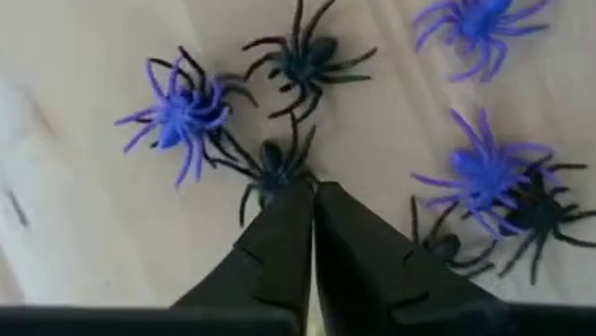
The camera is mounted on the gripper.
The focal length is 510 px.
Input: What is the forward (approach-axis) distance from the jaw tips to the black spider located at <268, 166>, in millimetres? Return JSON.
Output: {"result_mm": 33}
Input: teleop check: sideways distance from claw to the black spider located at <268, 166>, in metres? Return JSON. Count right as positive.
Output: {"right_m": -0.010}
